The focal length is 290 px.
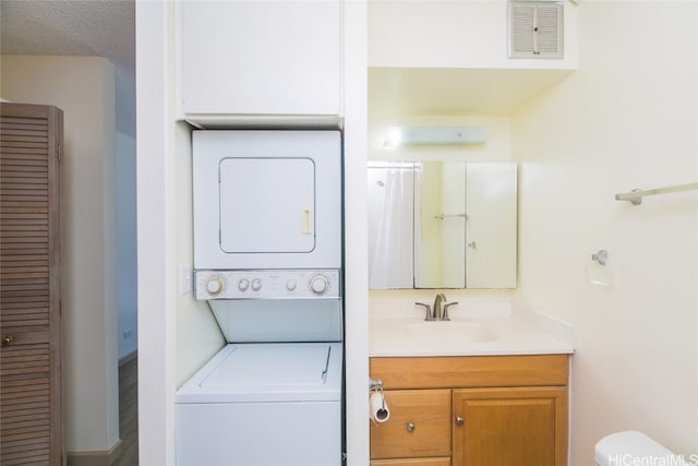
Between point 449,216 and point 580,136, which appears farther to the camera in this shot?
point 449,216

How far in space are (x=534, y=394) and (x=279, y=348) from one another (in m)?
1.44

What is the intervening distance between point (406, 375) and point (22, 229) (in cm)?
244

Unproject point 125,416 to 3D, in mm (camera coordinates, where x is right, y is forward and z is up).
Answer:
(-2050, 2654, -1684)

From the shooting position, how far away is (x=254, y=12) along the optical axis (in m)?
1.24

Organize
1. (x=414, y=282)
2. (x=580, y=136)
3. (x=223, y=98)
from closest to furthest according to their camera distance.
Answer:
(x=223, y=98), (x=580, y=136), (x=414, y=282)

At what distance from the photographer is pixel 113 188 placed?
7.53 ft

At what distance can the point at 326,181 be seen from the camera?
1369 mm

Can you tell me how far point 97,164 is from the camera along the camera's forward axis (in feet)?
7.25

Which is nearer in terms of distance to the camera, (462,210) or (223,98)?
(223,98)

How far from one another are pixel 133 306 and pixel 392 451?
419 cm

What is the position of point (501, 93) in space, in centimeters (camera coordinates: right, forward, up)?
(98, 187, 90)

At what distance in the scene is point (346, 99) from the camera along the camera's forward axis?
1.24 m

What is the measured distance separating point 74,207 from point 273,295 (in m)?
1.99

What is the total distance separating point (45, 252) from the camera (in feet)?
5.86

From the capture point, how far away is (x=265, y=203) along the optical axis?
1.36 metres

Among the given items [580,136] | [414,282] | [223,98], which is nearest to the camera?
[223,98]

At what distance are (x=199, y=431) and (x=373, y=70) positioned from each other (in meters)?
1.93

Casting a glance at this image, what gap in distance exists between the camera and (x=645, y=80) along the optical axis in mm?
1216

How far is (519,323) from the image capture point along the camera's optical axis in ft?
6.72

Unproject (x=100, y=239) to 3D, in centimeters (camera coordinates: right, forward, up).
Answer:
(-191, 222, -5)

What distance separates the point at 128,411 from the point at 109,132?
8.31 ft
